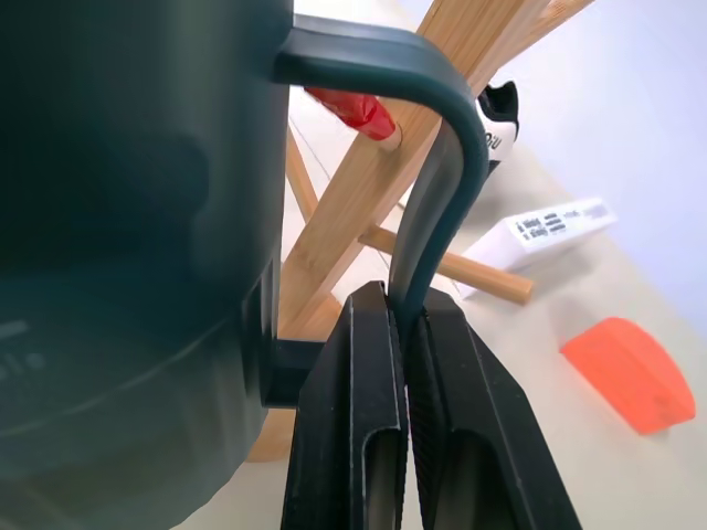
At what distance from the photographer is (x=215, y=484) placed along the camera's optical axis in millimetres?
103

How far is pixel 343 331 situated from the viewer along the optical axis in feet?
0.246

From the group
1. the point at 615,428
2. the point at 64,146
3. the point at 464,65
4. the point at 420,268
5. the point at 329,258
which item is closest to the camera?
the point at 64,146

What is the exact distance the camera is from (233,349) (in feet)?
0.253

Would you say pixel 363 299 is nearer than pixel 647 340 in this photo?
Yes

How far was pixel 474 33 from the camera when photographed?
0.120 meters

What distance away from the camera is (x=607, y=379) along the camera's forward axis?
14.89 inches

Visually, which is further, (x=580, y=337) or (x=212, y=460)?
(x=580, y=337)

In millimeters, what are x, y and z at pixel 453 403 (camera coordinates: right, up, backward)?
(15, -20, -62)

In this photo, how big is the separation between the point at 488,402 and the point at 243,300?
4.2 cm

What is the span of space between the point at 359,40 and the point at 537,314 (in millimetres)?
412

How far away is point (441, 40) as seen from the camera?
0.125 m

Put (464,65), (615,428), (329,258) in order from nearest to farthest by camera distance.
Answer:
(464,65)
(329,258)
(615,428)

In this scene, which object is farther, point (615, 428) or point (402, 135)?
point (615, 428)

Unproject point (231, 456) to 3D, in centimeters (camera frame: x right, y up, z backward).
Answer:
(-2.7, -4.5, -10.1)

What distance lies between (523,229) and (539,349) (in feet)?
0.387

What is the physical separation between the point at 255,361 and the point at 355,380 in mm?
30

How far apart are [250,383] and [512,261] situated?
0.298 metres

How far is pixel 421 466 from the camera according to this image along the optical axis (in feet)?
0.222

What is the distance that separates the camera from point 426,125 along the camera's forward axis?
13.7 cm

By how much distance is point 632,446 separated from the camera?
14.34 inches

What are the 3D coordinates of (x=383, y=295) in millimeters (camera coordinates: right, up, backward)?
(7, -6, -86)
